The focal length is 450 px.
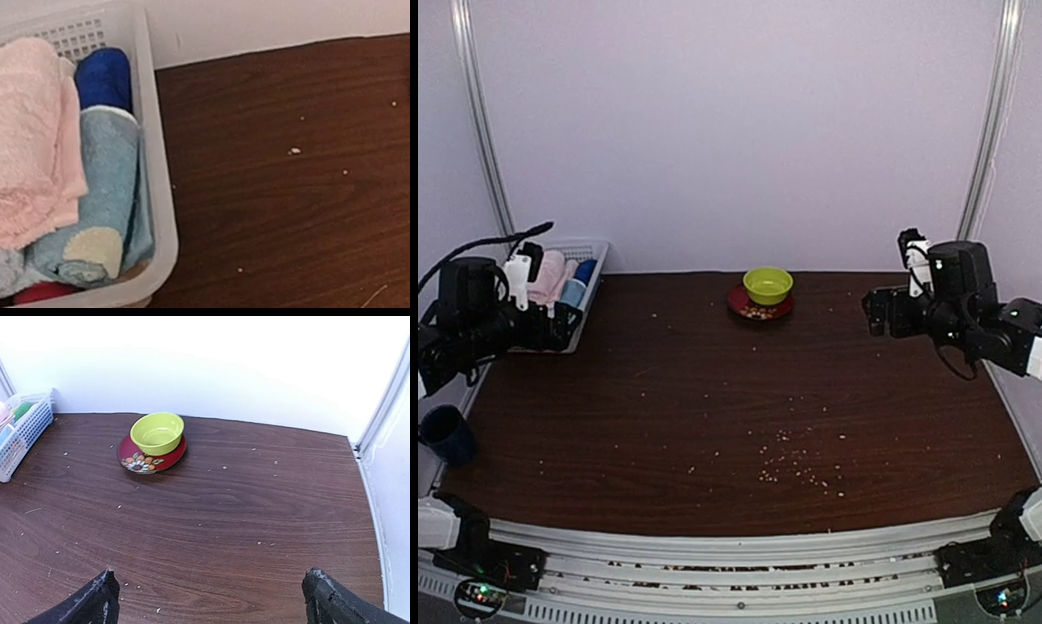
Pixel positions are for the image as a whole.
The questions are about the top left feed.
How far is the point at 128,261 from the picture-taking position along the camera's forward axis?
0.287 m

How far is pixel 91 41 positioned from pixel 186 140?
0.523 ft

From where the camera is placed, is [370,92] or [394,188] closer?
[394,188]

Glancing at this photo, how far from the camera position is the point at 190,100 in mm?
510

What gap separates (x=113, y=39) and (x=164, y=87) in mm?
85

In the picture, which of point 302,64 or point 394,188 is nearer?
point 394,188

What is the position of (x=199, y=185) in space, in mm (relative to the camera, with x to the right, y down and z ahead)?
(-5, 30, 429)

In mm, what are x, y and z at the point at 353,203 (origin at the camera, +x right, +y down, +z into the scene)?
(137, 46, 394)

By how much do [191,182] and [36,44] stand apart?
7.69 inches

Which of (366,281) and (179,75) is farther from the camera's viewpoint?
(179,75)

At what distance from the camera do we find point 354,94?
0.491m

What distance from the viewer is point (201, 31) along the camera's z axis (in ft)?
1.745

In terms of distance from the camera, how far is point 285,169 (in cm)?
43.0

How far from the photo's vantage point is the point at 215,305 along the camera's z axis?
1.137 ft

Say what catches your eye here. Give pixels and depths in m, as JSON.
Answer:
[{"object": "white basket", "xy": [162, 213], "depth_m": 0.284}, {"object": "pink towel", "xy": [15, 140], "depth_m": 0.246}]

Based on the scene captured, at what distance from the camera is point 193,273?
14.50 inches

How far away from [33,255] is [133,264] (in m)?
0.066

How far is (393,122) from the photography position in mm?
456
